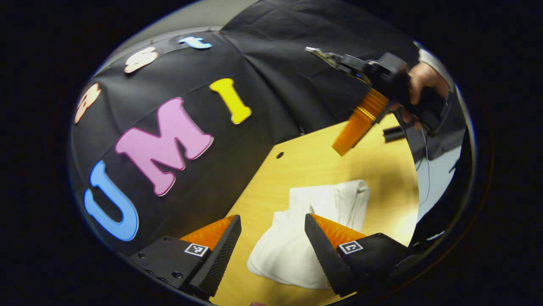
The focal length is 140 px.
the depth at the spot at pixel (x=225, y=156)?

63.8 cm.

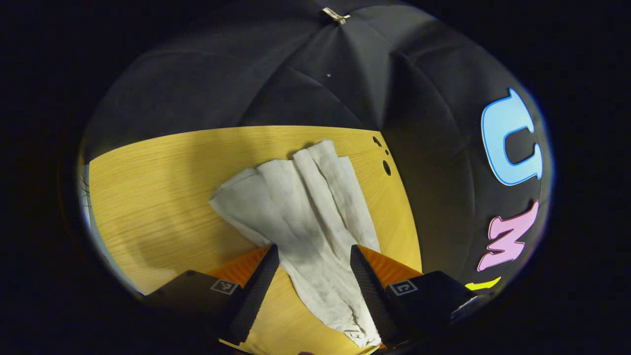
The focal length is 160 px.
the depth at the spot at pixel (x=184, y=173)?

10.2 cm.

